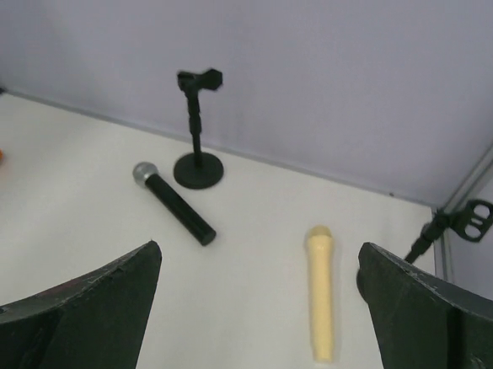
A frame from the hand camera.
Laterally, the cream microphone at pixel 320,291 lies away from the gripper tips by 8.7 centimetres right.
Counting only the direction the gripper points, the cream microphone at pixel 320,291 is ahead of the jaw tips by 15.6 centimetres.
